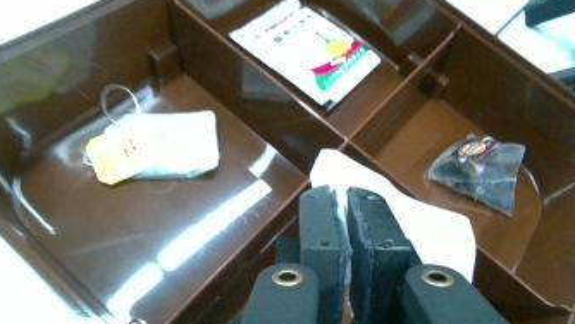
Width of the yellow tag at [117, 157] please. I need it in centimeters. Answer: 2.6 cm
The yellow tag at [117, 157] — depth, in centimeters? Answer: 19.5 cm
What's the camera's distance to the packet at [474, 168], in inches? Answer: 8.9 in
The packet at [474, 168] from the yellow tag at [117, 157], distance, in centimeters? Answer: 20.3 cm
